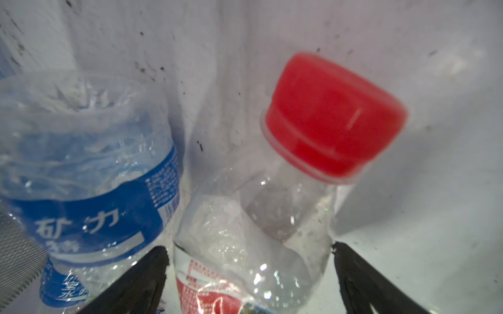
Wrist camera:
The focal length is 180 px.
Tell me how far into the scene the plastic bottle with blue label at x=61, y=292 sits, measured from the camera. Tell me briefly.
The plastic bottle with blue label at x=61, y=292 lies at roughly 18.0 centimetres from the camera.
